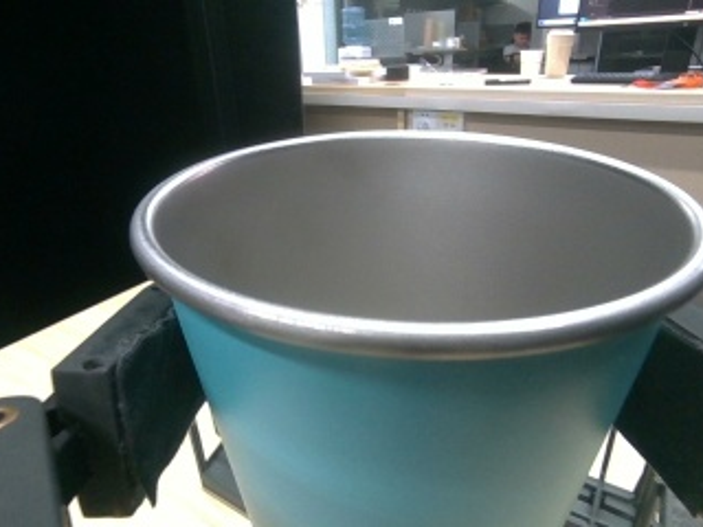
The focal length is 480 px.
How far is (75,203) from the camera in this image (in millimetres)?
1108

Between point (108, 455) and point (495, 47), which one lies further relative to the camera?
point (495, 47)

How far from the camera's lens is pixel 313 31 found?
400.6cm

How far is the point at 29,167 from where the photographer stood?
3.311 ft

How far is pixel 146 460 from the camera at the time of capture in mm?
73

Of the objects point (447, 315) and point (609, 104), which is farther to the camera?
point (609, 104)

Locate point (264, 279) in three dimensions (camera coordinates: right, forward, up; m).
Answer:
(-0.022, 0.120, -0.004)

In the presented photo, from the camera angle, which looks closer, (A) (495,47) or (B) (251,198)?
(B) (251,198)

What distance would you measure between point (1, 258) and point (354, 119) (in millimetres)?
1091

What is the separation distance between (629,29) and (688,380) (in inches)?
70.30

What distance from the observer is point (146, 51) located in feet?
3.96

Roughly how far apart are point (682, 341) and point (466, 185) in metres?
0.07

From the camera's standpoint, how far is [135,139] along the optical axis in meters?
1.22

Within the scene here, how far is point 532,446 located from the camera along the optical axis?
57 mm

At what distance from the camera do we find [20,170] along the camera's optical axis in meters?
0.99

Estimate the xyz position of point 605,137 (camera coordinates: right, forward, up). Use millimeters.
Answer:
(673, 1259, 336)

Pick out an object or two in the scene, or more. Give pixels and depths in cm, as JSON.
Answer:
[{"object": "cluttered desk", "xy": [570, 93], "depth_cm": 128.7}]
